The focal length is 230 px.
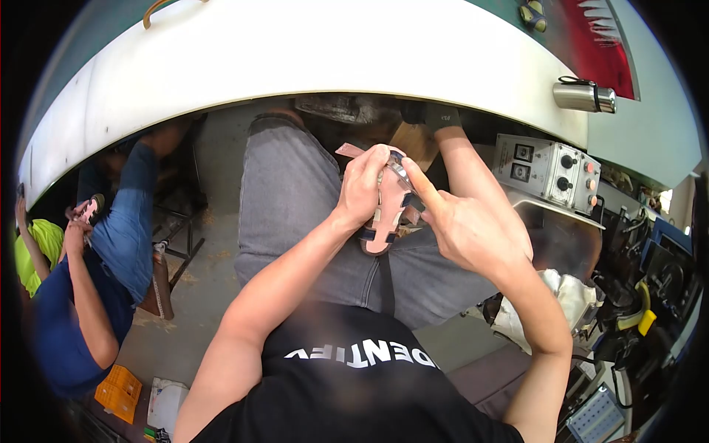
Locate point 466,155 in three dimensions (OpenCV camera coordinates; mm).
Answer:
(227, -160, 444)

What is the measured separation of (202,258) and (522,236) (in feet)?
4.756

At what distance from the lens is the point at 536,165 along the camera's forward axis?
0.549m

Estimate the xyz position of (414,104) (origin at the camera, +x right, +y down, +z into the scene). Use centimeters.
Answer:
(13.1, -31.5, 50.7)

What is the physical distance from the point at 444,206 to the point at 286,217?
25.1 centimetres

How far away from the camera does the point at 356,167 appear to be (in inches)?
11.80

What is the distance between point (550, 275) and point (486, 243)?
0.295 m

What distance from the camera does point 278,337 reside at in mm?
292

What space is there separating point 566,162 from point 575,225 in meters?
0.191

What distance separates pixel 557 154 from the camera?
469 mm

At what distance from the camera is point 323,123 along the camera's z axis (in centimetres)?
93.8

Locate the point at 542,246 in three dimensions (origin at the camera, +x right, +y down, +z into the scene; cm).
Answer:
(56.9, 5.7, 55.2)

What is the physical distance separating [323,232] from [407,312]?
234 millimetres

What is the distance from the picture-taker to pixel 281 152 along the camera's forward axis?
34.7 centimetres

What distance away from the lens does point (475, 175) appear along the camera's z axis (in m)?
0.423

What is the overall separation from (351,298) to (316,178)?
8.16 inches

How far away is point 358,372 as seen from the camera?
0.213 m

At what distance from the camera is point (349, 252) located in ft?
1.304

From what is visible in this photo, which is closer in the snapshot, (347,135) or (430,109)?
(430,109)
